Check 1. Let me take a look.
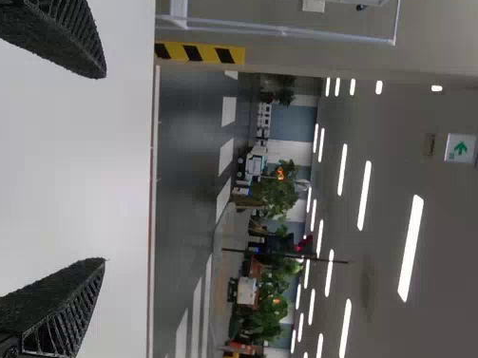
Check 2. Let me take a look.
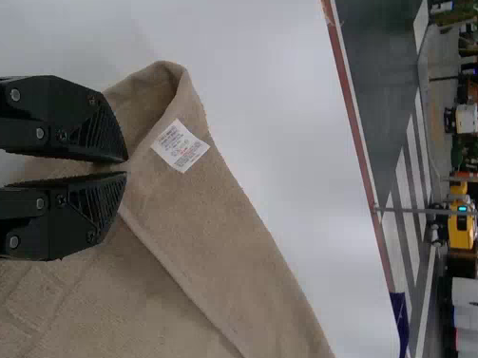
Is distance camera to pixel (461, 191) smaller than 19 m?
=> Yes
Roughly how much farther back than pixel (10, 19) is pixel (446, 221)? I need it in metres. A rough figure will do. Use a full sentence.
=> The difference in camera distance, pixel (446, 221) minus pixel (10, 19), is 6.7 m.
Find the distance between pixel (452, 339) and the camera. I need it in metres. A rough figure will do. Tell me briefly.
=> The camera is separated from pixel (452, 339) by 8.0 m.
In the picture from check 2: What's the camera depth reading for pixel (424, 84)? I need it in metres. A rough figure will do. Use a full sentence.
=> Relative to the camera, pixel (424, 84) sits at a depth of 6.3 m.
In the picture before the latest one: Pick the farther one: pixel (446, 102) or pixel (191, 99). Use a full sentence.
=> In terms of distance to the camera, between pixel (446, 102) and pixel (191, 99) the larger belongs to pixel (191, 99).
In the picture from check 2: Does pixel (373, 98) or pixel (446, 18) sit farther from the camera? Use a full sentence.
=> Between pixel (373, 98) and pixel (446, 18), the object deeper in the scene is pixel (446, 18).
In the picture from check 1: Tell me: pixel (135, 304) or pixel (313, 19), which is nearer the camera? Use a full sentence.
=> Out of pixel (135, 304) and pixel (313, 19), closest to the camera is pixel (135, 304).
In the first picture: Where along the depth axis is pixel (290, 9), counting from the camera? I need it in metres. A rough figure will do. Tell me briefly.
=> Along the camera's viewing axis, pixel (290, 9) is 2.0 m out.
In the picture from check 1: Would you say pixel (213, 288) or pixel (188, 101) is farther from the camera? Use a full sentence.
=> Between pixel (213, 288) and pixel (188, 101), the more distant from the lens is pixel (213, 288).
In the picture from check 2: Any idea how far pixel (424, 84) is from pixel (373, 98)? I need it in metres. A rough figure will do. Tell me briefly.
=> Pixel (424, 84) and pixel (373, 98) are 3.2 m apart.
